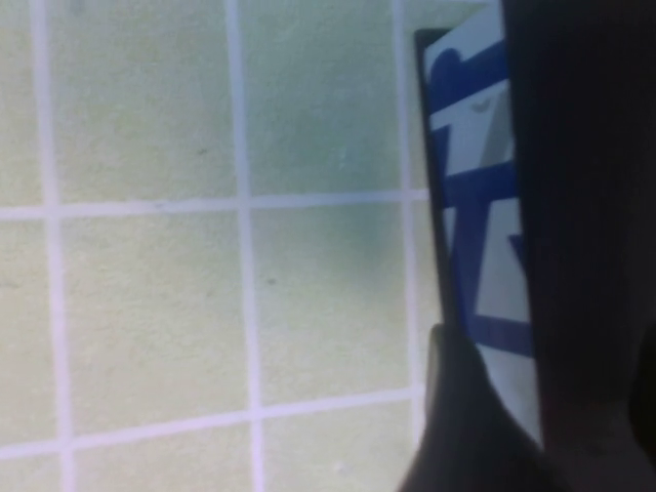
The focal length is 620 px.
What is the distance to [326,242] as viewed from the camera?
0.483 ft

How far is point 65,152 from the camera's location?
0.131 meters

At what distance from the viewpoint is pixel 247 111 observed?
0.464 feet

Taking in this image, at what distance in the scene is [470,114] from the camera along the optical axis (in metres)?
0.134

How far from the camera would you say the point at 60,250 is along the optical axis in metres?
0.131

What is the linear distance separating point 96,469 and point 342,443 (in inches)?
2.17

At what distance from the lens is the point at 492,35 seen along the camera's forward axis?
0.405 feet

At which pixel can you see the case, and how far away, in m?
(477, 237), 0.135 m

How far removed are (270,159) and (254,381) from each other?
5.1 centimetres

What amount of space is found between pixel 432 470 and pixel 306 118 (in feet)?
0.316

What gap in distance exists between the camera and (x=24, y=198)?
129 millimetres

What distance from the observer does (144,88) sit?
13.5 cm

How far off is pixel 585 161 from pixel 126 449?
0.112 meters

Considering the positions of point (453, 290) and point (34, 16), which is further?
point (453, 290)

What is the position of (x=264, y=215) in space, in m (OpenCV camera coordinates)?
(-0.014, -0.010, 0.143)

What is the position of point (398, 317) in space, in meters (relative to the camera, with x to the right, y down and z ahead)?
(0.018, 0.014, 0.153)

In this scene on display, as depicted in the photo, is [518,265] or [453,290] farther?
[453,290]

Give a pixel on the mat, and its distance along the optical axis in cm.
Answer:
(144,306), 13.6 cm
